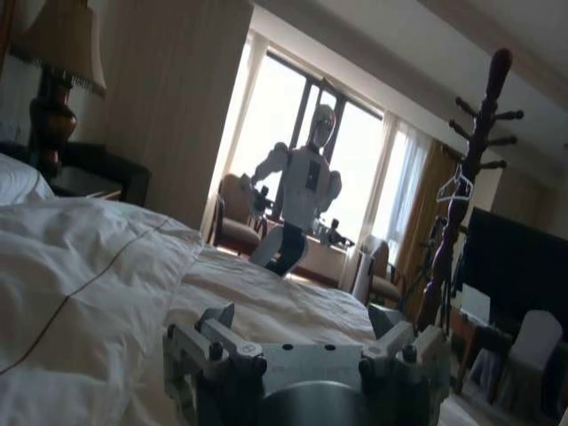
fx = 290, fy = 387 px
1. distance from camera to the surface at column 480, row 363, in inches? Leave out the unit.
141.8
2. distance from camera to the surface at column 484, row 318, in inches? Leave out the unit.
129.1
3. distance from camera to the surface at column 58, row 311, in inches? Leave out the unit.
20.3
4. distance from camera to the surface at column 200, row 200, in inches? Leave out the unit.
126.6
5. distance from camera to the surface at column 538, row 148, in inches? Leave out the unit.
158.2
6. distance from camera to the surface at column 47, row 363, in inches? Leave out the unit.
16.9
